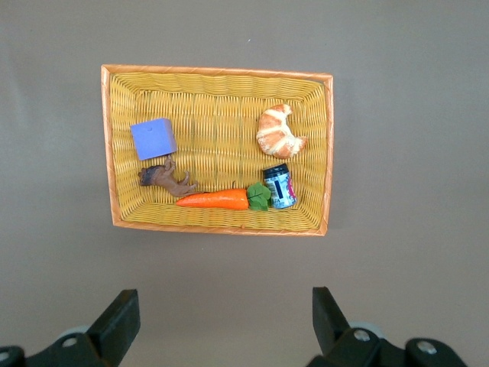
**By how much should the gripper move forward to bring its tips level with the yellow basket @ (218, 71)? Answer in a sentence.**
I'd say 35.4 cm.

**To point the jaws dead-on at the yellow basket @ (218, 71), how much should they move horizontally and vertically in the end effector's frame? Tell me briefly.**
Approximately 3.3 cm left and 20.9 cm up.

